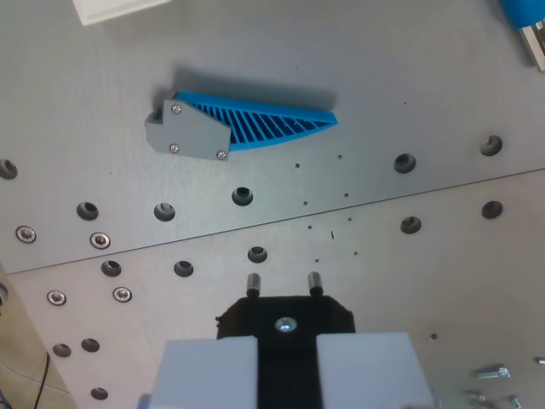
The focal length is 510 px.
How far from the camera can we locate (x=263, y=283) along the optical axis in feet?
1.617

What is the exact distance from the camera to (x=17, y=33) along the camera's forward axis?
0.384 metres

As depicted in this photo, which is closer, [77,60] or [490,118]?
[77,60]

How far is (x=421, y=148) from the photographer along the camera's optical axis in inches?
17.12

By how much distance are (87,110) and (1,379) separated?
1748 millimetres

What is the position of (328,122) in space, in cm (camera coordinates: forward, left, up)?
(38.8, -4.0, 6.5)

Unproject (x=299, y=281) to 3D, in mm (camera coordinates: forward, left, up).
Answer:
(493, -23, -69)

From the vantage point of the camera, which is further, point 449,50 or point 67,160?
point 67,160

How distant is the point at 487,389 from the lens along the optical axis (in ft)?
1.858

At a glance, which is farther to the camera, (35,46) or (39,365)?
(39,365)

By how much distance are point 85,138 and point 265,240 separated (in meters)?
0.176

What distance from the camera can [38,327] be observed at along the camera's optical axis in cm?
51.2

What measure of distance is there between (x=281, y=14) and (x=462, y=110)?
0.165 m

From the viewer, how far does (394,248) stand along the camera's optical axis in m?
0.479

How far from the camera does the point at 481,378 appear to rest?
0.558 meters

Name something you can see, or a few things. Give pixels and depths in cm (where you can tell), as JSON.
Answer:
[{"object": "grey bracket", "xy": [186, 133], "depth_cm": 38.1}, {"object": "black plug", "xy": [285, 318]}, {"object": "white socket", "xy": [115, 8]}]

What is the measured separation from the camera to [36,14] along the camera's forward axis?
0.378 metres

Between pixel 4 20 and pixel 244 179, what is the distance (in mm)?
215
